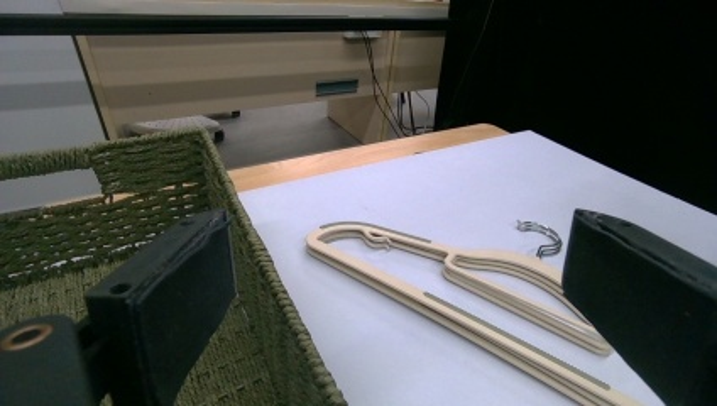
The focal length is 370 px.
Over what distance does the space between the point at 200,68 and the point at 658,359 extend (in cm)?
148.8

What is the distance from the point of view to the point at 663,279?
0.067 metres

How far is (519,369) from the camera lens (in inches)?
11.29

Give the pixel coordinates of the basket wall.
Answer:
(254, 279)

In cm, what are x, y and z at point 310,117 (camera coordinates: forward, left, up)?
(225.9, 28.9, 52.2)

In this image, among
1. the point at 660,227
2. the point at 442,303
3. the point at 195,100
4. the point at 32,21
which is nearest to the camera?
the point at 442,303

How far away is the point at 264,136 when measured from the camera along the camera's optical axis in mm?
1990

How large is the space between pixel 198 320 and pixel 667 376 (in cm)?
9.2

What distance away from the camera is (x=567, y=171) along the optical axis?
59.1cm

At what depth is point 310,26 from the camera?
110.2 cm

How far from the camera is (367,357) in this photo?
0.285 meters

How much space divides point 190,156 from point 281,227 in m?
0.124

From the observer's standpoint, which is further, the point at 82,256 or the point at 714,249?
the point at 714,249

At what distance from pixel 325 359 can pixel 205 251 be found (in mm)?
230

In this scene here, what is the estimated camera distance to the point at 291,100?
1558 millimetres

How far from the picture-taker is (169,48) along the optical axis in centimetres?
124.0

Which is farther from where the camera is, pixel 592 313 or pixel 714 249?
pixel 714 249

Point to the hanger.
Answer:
(457, 286)

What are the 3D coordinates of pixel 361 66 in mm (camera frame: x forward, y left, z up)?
(1637, -18, 606)
